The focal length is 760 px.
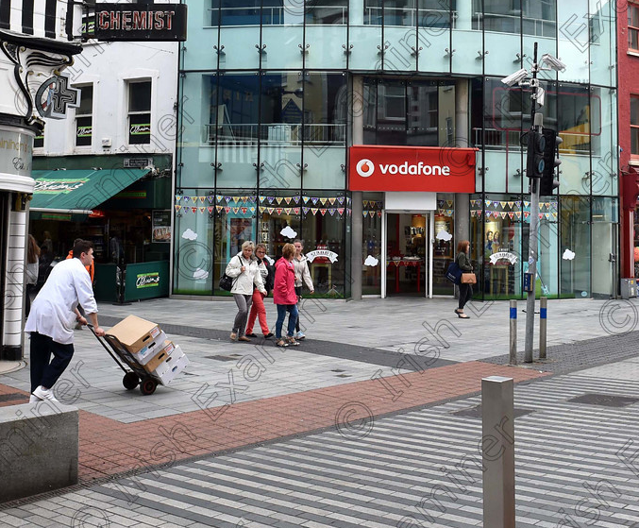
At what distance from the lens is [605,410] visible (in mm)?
8809

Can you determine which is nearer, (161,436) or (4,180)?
(161,436)

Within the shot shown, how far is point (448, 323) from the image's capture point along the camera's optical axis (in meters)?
18.0

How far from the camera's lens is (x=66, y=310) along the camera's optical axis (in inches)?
312

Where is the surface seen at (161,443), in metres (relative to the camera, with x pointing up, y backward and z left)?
(-1.73, -7.35, 1.52)

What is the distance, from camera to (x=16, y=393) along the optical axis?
9.38 metres

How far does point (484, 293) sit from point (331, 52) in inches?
347

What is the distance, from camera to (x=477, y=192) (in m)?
23.8

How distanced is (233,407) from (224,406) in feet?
0.41

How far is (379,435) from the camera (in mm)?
7767

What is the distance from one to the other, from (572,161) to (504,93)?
10.9 ft

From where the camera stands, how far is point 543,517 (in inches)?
206

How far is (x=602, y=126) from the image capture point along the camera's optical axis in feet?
83.4

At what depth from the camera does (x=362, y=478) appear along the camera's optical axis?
20.5 feet

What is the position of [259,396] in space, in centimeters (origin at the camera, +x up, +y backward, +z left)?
(-168, -970, 77)

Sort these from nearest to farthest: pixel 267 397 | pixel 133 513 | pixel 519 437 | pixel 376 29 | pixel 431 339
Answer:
pixel 133 513
pixel 519 437
pixel 267 397
pixel 431 339
pixel 376 29

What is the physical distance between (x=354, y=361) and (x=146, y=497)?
7.09 metres

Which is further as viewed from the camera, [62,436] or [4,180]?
[4,180]

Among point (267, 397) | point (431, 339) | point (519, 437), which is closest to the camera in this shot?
point (519, 437)

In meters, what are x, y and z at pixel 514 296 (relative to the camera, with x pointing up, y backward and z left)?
(-1.01, -23.89, -6.17)

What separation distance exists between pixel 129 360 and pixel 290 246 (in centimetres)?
535

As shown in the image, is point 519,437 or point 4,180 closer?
point 519,437

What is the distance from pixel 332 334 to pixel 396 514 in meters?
10.5
